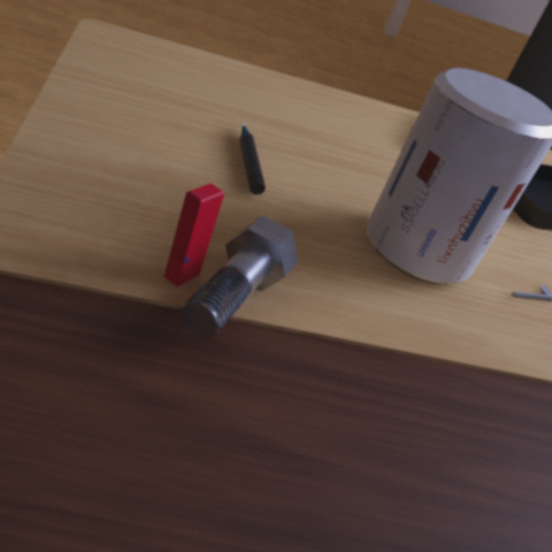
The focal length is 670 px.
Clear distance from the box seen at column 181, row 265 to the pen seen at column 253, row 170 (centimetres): 9
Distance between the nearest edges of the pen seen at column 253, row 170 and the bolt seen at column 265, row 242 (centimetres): 7
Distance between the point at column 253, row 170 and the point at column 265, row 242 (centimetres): 11
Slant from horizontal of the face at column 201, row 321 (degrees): 90
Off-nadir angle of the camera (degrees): 54
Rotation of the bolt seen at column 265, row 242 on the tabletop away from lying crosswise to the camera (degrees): 66
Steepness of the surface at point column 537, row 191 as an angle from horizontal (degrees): 0
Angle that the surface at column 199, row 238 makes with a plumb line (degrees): 0
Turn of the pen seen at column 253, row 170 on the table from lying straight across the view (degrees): 81
